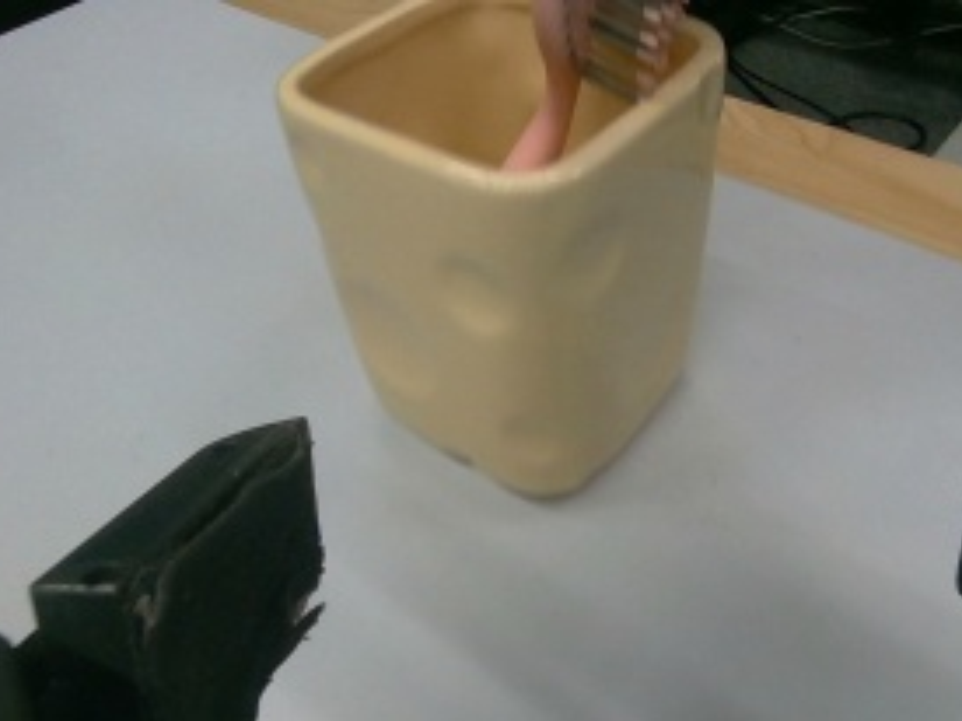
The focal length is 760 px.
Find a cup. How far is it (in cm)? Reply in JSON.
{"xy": [512, 264], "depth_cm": 15.2}
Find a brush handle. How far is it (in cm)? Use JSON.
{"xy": [550, 106], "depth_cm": 17.1}
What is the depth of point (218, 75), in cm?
40.5
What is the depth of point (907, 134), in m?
1.452
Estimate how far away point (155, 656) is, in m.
0.060
